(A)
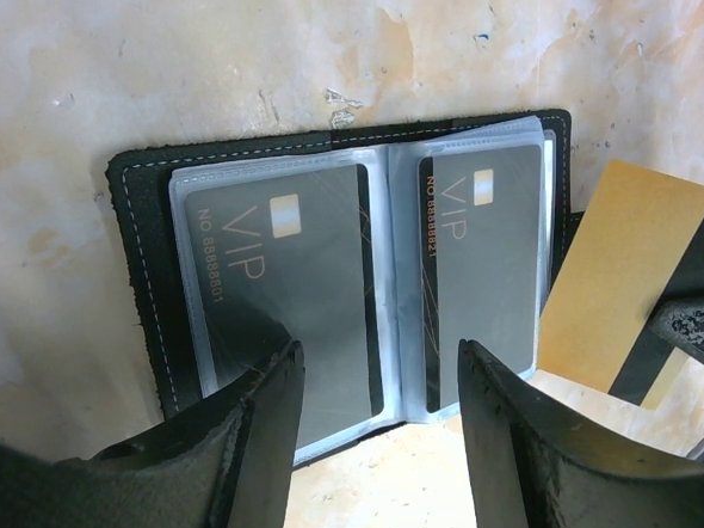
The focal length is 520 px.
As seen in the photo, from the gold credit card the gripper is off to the left.
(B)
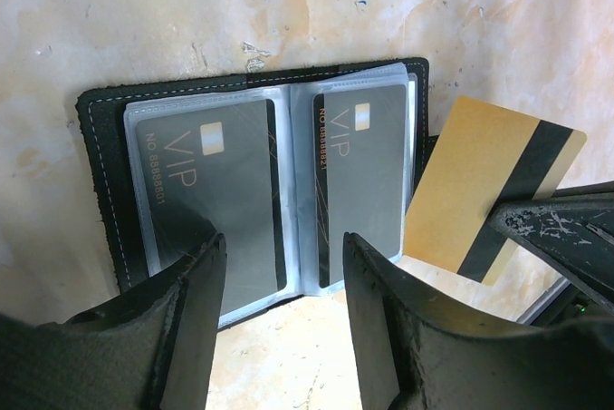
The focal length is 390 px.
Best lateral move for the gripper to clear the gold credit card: left.
